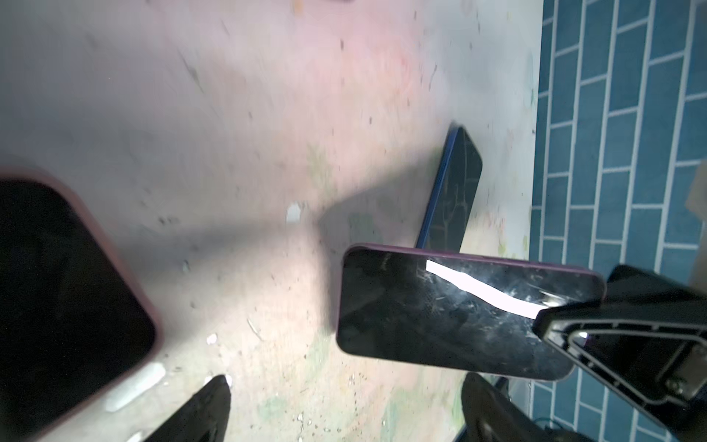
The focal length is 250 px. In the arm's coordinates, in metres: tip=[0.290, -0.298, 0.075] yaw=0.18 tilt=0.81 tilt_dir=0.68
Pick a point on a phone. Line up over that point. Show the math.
Phone: at (431, 309)
Where the gripper would land: (266, 329)
Offset right in the image: about 0.063 m
Offset up in the image: about 0.013 m
Image right, in the arm's axes = (cos(yaw), sin(yaw)) = (cos(0.18), sin(0.18)) = (0.984, 0.179)
Image up, in the arm's axes = (-sin(yaw), cos(yaw)) = (-0.179, 0.984)
Move = offset right * image right + offset up * image up = 0.063 * (0.984, 0.179) + 0.013 * (-0.179, 0.984) = (0.060, 0.024) m
Target = tip + move = (0.290, -0.298) + (0.060, 0.024) = (0.350, -0.274) m
Length of the move = sqrt(0.060^2 + 0.024^2) = 0.065 m
Lined up before the move (within 0.02 m)? 0.065 >= 0.02, so no
